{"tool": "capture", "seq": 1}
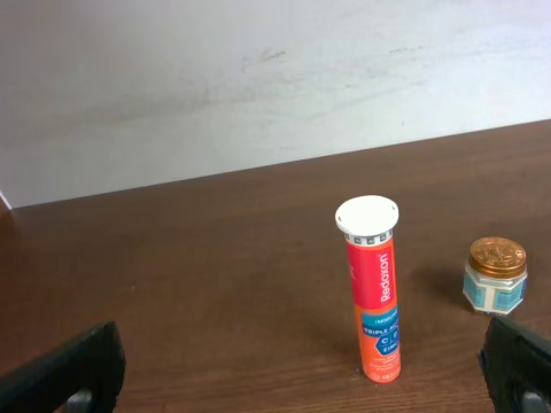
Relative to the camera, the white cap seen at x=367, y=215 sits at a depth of 195 mm.
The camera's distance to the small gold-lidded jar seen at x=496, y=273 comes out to 259 mm.
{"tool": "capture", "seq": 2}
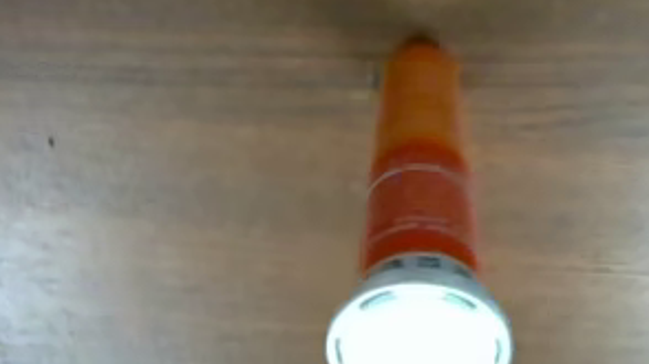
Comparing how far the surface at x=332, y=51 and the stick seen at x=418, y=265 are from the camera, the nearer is the stick seen at x=418, y=265.
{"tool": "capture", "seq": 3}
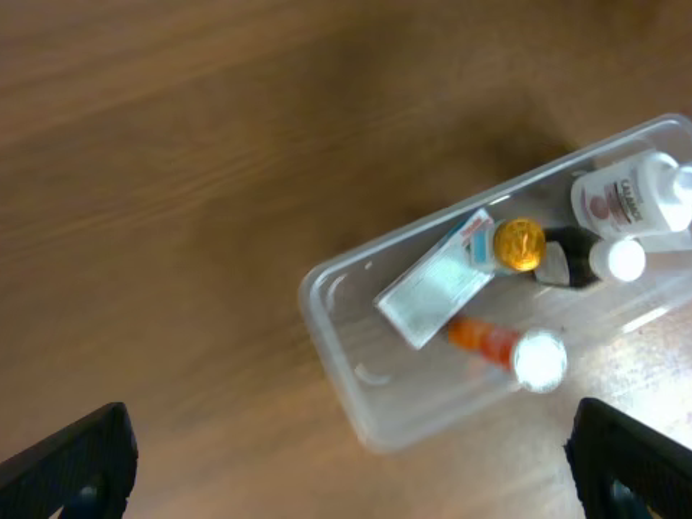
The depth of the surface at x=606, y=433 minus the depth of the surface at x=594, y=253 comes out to -247 mm.
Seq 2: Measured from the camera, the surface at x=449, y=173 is 169 mm away.
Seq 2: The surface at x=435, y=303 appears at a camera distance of 131 mm.
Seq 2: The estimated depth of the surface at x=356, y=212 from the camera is 283 mm.
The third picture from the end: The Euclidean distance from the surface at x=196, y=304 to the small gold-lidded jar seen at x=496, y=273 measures 269 mm.
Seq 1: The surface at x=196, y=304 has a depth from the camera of 375 mm.
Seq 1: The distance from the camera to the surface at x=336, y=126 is 605 mm.
